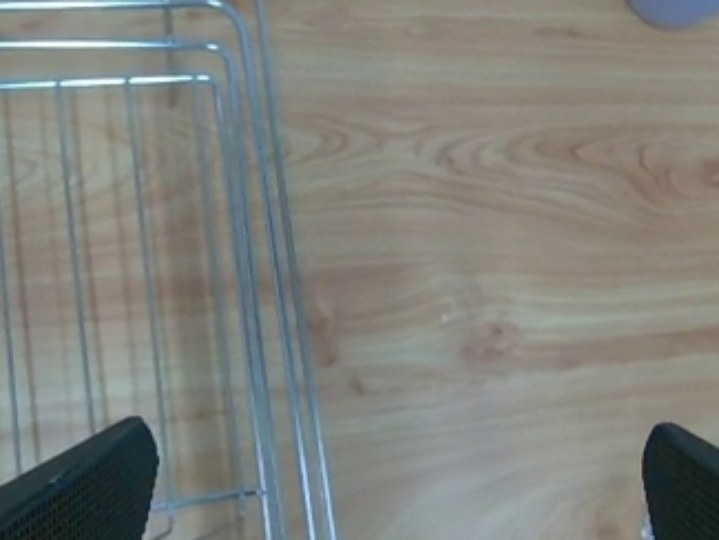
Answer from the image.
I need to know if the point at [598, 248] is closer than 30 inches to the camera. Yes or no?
yes
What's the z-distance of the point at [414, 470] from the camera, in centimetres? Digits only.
42.1
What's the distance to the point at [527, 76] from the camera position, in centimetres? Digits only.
47.2
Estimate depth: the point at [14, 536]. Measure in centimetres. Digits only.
9.7
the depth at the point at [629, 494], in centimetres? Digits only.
43.8
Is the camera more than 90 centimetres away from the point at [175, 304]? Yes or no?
no
